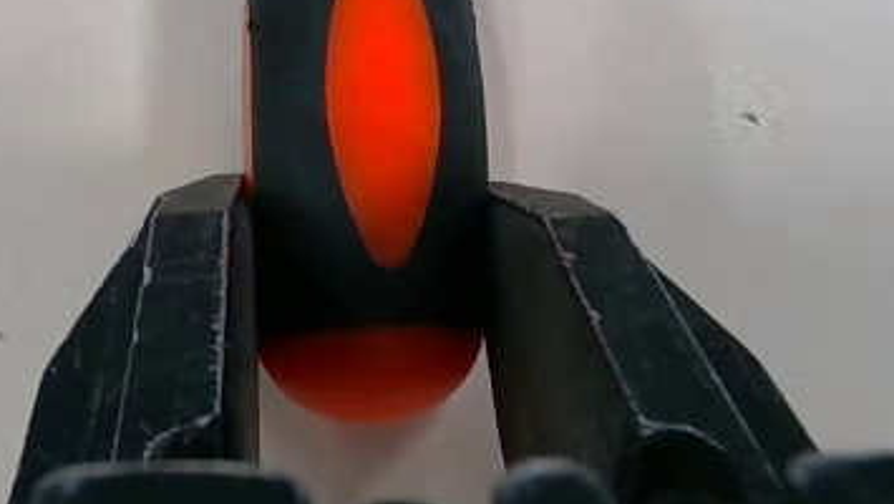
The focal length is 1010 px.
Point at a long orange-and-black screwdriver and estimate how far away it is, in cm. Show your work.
Position in the image: (351, 36)
Edge pixels: (250, 10), (472, 10)
Apparent size = 472 − 250 = 222 px
Physical size ≈ 2.3 cm
Depth = focal length × physical size ÷ apparent size = 1010 × 2.3 ÷ 222 = 10.5 cm
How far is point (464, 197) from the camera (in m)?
0.098
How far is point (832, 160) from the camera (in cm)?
12.6
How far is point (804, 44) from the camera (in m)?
0.131
